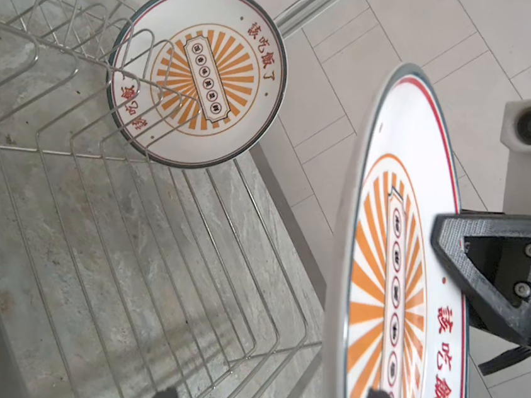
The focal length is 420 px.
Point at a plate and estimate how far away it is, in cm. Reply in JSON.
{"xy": [197, 60], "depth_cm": 43.1}
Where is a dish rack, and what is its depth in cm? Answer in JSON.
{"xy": [92, 278], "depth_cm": 31.6}
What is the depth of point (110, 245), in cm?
34.6
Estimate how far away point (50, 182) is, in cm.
32.4
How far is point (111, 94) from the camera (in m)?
0.417
